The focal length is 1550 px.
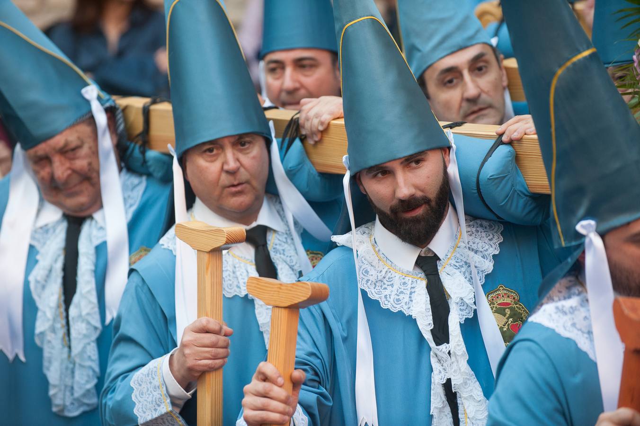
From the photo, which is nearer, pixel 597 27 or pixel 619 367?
pixel 619 367

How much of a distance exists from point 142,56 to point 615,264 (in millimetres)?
8668

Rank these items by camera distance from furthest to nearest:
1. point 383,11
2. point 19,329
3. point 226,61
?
point 383,11 > point 19,329 > point 226,61

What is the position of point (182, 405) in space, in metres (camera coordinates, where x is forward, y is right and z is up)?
(6.00, -0.53, -0.75)

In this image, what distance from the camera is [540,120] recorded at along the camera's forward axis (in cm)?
434

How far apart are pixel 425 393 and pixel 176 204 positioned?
5.29ft

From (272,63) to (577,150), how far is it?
484 centimetres

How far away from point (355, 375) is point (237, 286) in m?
1.13

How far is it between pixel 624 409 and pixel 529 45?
1.08 metres

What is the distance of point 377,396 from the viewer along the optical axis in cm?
561

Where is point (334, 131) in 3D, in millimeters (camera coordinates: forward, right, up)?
(6523, 63, 343)

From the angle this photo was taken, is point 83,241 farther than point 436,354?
Yes

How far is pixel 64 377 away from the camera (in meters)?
7.91

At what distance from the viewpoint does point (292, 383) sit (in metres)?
4.82

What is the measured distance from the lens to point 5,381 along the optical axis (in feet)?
26.9

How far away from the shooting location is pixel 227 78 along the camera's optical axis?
22.0 feet

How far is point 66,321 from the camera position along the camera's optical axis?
7.97 meters

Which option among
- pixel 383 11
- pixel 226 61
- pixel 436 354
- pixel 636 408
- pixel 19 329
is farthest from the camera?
pixel 383 11

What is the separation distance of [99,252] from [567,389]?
14.1 feet

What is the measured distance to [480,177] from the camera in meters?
5.59

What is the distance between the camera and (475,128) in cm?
611

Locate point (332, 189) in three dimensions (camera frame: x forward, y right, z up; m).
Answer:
(6.98, 0.06, 0.11)

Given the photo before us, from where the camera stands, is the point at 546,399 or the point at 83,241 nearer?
the point at 546,399
